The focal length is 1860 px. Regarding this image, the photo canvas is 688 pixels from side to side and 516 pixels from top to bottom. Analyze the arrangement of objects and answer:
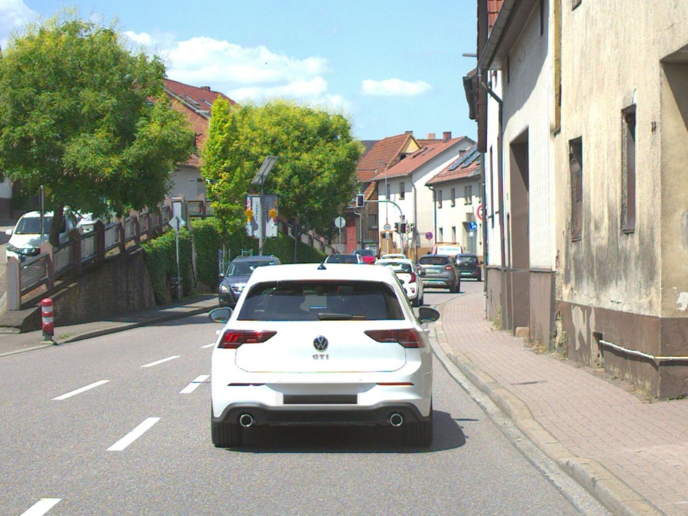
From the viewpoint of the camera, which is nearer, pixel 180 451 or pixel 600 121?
pixel 180 451

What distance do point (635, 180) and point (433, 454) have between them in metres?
5.71

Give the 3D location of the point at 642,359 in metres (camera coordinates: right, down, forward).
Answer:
(2.94, 0.99, 18.21)

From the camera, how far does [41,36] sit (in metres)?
43.8

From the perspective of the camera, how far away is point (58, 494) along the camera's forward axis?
1162cm

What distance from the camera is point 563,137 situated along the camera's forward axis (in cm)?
2531

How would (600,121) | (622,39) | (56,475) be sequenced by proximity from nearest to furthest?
1. (56,475)
2. (622,39)
3. (600,121)

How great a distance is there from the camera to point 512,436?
51.2 feet

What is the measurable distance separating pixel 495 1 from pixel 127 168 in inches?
372

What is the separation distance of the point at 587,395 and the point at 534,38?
13758 mm

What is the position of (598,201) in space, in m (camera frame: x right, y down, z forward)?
(3.04, -0.67, 22.19)

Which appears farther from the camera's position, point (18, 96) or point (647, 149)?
point (18, 96)

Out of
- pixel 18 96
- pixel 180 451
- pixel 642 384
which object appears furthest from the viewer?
pixel 18 96

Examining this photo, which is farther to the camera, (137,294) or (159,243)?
(159,243)

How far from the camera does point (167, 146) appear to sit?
44.1 meters

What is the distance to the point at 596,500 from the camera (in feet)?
37.7

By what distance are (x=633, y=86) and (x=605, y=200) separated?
228 cm

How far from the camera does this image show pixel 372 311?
13744 millimetres

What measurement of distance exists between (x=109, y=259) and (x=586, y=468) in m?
39.4

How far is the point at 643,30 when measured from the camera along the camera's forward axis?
1825 centimetres

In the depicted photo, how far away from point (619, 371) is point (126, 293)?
2950cm

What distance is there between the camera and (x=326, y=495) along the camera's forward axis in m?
11.6

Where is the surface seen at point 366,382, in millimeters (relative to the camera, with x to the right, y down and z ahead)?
(164, 910, 13591)
